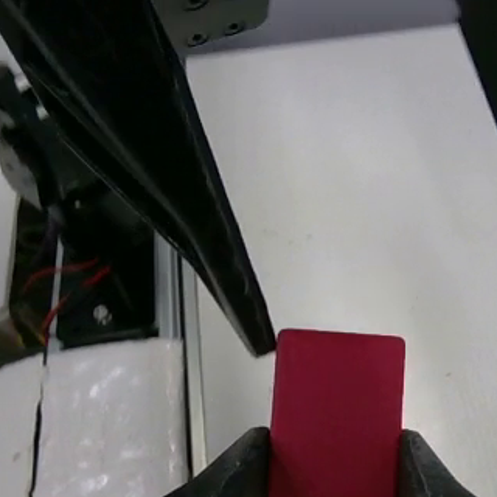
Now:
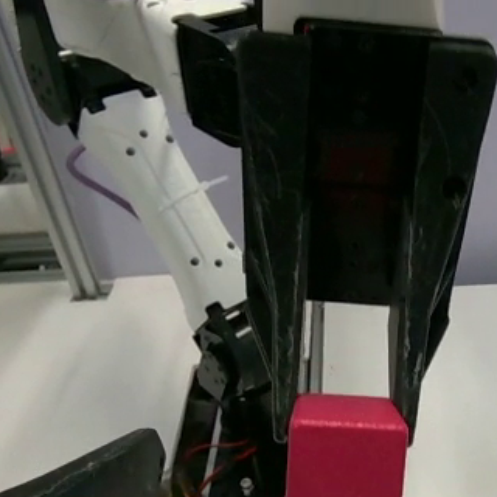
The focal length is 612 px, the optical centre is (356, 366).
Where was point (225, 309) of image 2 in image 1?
[15, 76]
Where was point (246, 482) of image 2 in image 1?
[101, 311]
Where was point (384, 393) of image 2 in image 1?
[270, 183]
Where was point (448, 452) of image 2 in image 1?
[353, 248]
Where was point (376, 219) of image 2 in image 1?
out of view
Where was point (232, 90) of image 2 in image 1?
out of view
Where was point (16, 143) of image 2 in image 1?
out of view
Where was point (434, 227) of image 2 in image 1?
moved
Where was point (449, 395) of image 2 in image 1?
[351, 177]
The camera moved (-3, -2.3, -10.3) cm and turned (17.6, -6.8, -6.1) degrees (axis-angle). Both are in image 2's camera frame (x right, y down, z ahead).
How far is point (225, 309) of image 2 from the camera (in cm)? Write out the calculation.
Match in image 1: (15, 76)
Lens distortion: too large to triangulate
Estimated depth ≈ 50.0 cm
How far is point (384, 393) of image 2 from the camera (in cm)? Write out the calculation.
Match in image 1: (270, 183)
Lens distortion: small
With the camera's turn undone = (270, 183) rotated by (-17.6, 6.8, 6.1) degrees = (355, 373)
Parallax in x = 355 - 384 = -29 px
Pixels from centre = 355 - 356 = -1 px
Depth = (focal length * move right - pixels from centre * move ahead) / parallax = (612 * (-3) - (-1) * (-10.3)) / (-29) = (-1836 - 10.3) / (-29) = -1846.3 / (-29) = 63.7 cm
